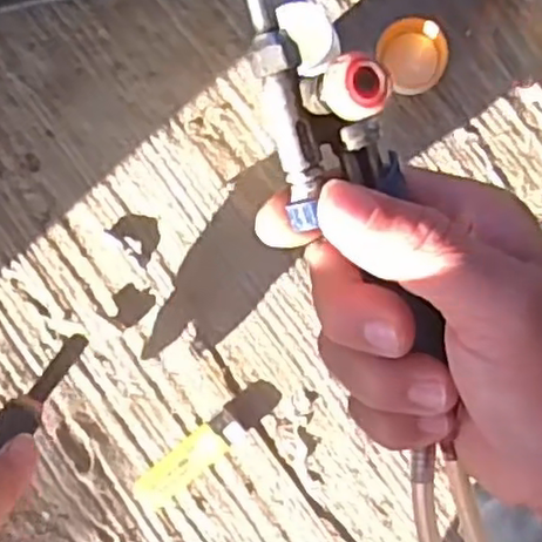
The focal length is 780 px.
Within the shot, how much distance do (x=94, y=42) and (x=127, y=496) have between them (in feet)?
1.052

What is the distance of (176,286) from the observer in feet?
1.794

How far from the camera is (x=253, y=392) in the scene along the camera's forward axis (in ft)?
1.762

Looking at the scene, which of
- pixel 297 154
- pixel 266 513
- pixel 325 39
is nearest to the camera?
pixel 297 154

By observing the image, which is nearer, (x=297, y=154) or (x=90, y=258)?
(x=297, y=154)

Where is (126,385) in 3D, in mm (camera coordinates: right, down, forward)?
(-101, 80, 542)

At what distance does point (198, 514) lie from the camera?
52.8 cm

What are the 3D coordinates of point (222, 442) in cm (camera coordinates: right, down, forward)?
(-3.3, 11.8, 53.1)

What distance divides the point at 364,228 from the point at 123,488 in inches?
14.26

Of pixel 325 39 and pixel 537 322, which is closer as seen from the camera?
pixel 537 322

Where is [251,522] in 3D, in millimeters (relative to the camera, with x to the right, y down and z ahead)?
(-13, 172, 527)

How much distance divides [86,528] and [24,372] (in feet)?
0.381

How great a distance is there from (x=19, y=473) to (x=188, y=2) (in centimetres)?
34.5

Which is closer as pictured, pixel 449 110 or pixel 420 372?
pixel 420 372

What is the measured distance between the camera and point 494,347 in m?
0.219

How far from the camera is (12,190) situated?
22.08 inches

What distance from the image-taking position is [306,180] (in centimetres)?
24.7

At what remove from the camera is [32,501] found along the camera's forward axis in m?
0.556

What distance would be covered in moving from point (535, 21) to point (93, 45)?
0.314 meters

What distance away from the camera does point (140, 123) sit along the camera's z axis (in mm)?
557

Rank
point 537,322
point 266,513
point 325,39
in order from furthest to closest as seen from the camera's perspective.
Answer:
point 266,513 → point 325,39 → point 537,322

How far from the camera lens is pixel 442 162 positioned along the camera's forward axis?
55.0cm
